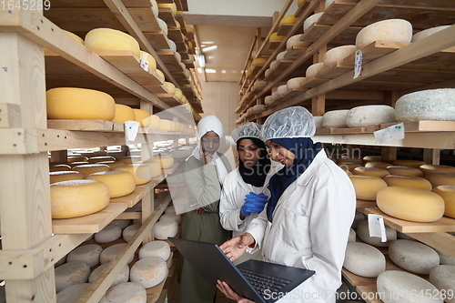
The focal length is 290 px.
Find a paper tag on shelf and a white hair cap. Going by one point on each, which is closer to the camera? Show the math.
Paper tag on shelf: pixel (389, 134), depth ≈ 119.5 cm
White hair cap: pixel (288, 124), depth ≈ 135.5 cm
Depths: 119.5 < 135.5
Closer to the camera: paper tag on shelf
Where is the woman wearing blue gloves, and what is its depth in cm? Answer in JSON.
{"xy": [247, 182], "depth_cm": 183.9}
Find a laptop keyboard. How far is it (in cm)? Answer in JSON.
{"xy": [264, 281], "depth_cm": 113.4}
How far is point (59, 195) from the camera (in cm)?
94.0
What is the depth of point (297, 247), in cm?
124.3
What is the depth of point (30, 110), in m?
0.79
